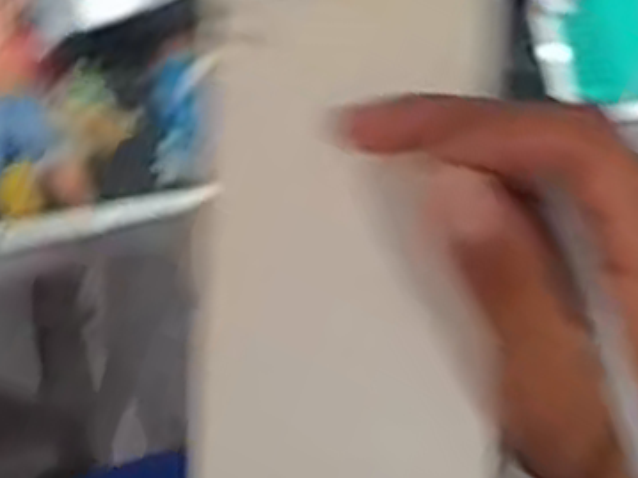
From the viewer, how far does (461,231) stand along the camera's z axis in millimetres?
351

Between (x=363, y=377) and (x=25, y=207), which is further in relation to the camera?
(x=25, y=207)

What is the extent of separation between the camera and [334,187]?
382 millimetres

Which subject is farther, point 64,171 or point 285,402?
point 64,171

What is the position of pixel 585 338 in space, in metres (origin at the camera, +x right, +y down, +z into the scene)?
(0.074, 0.027, 0.355)

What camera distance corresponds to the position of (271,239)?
1.247 ft

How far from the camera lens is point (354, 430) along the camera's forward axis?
1.239 ft

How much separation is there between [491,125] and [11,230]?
1.679 feet

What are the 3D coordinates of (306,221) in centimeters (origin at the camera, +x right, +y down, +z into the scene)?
(-0.4, -0.5, 38.1)

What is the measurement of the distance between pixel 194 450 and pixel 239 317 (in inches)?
1.59

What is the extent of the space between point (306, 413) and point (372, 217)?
0.06 m

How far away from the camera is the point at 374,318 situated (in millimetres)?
382

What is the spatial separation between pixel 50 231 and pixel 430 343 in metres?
0.47

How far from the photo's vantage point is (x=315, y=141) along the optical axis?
1.248 ft

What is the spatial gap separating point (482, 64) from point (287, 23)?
0.06m

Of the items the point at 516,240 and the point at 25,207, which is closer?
the point at 516,240

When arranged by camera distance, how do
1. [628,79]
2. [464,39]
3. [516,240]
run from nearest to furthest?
[516,240] → [464,39] → [628,79]

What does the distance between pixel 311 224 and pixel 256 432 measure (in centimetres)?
6.3

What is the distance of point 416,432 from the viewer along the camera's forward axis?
378 millimetres

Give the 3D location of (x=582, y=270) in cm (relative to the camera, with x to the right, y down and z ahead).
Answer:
(7.4, 0.9, 36.0)

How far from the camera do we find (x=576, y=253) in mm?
360

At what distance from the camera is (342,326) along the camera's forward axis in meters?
0.38

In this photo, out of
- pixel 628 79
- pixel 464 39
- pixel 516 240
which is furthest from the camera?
pixel 628 79
